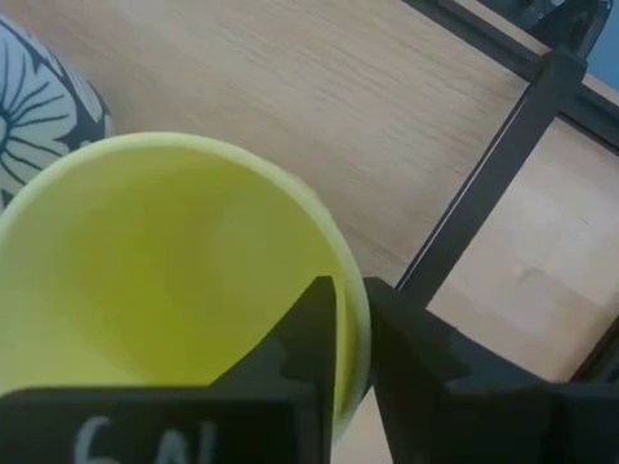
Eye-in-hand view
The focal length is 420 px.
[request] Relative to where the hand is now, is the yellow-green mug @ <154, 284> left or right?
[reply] left
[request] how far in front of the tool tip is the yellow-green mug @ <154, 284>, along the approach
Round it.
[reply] 2 cm
